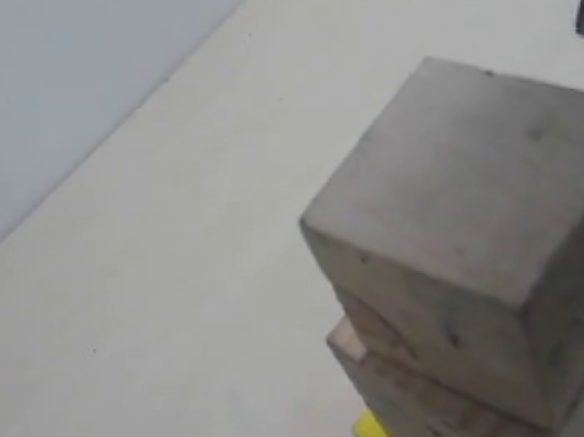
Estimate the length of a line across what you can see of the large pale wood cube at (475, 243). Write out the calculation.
True size ≈ 5.2 cm
Endpoints: (417, 372), (548, 85)
Size in the image = √((548 - 417)² + (372 - 85)²) = 315 px
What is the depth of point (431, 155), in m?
0.121
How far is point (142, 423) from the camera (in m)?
0.396
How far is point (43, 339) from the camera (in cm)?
44.7
